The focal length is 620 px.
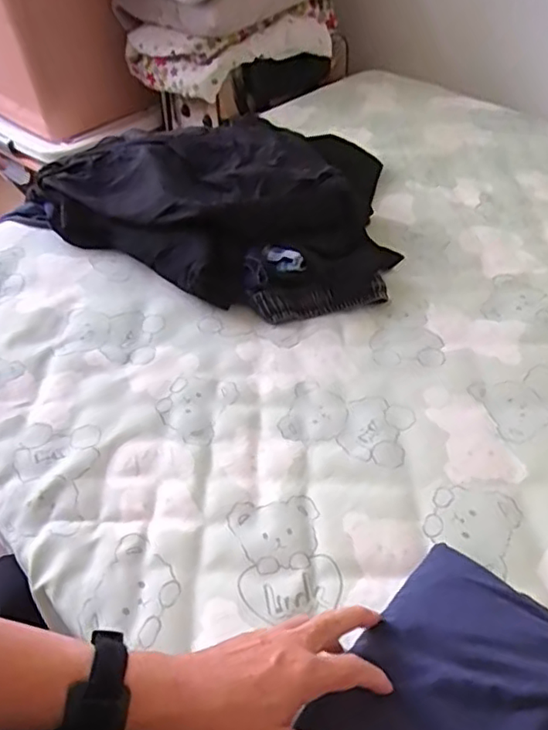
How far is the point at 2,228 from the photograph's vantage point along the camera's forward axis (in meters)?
0.98

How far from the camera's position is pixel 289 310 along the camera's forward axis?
818 millimetres

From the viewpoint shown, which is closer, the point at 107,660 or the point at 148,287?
the point at 107,660

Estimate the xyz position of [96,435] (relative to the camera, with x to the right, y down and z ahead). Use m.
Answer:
(-0.197, 0.078, 0.674)

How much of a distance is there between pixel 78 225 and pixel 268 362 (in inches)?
14.81

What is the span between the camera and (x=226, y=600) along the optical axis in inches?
20.76

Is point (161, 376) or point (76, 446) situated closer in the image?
point (76, 446)

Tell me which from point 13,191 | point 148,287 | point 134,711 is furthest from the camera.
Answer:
point 13,191

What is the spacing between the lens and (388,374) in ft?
2.46

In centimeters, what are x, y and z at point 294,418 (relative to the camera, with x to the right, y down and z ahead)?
(2.3, 6.1, 69.6)

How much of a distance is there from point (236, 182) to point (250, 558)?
55.2 cm

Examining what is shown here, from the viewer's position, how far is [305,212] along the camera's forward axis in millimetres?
874

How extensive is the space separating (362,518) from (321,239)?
1.401ft

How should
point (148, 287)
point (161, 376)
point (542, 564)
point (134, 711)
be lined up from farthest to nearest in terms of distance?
point (148, 287) → point (161, 376) → point (542, 564) → point (134, 711)

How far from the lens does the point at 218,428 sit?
68.7 centimetres

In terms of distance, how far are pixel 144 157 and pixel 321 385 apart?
47.6 centimetres

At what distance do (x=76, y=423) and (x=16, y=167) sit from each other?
1152mm

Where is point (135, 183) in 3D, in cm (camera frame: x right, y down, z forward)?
(-20.4, -26.6, 91.8)

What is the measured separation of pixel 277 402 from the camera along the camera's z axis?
28.21 inches

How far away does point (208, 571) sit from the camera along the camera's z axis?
54.9 centimetres

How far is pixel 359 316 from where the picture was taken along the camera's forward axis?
0.83 metres

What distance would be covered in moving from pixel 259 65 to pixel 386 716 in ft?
4.22

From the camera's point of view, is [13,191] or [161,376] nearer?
[161,376]
